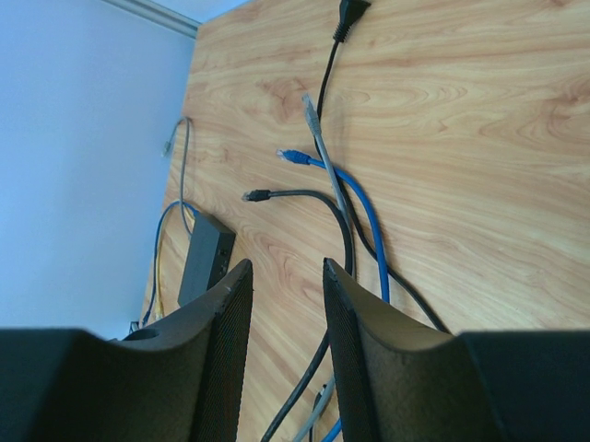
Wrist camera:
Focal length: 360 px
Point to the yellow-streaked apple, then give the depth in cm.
I can't find the yellow-streaked apple in this picture.
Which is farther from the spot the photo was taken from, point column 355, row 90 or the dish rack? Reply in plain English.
I can't answer that: there isn't a dish rack in the photo.
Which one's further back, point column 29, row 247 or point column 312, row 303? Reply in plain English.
The more distant is point column 29, row 247.
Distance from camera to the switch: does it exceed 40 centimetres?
Yes
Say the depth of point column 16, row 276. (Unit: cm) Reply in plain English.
Around 74.8 centimetres.
